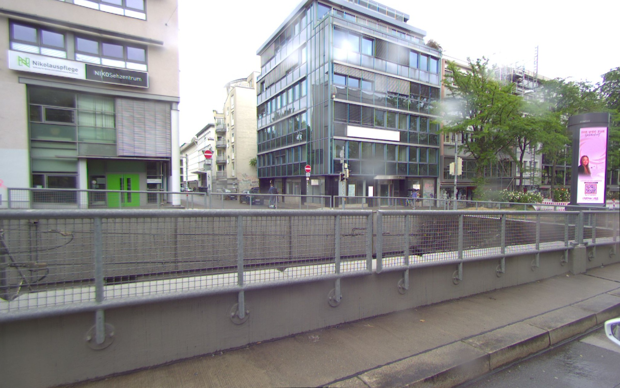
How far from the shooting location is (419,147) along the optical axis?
36.7m

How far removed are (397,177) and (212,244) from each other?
85.0 ft

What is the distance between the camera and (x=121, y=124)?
19494 mm

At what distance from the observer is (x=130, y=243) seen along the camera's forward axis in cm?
927

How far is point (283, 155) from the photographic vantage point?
37.9m

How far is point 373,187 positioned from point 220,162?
123 ft

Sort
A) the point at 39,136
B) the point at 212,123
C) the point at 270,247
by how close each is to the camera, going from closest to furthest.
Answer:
the point at 270,247
the point at 39,136
the point at 212,123

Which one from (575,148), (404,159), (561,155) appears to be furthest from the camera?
(561,155)

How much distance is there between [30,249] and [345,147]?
23029 millimetres

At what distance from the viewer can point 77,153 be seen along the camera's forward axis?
60.2 feet

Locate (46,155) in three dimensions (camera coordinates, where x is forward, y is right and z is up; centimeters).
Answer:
(1771, -1483, 221)

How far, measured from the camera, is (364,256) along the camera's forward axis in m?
13.8

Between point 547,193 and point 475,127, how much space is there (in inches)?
699

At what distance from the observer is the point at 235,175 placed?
5345cm

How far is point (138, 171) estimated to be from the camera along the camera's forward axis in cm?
2129

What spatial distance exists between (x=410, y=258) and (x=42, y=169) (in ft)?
66.7

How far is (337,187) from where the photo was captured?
28.8m

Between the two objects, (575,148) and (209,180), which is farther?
(209,180)

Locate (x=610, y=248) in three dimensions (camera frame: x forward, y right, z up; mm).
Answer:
(6754, 6333, -1063)

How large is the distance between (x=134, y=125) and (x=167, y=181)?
18.1 ft

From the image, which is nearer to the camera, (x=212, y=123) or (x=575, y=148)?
(x=575, y=148)

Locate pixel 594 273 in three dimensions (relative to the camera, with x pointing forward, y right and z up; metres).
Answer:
(5.67, 5.03, -1.32)

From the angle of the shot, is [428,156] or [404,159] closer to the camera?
[404,159]
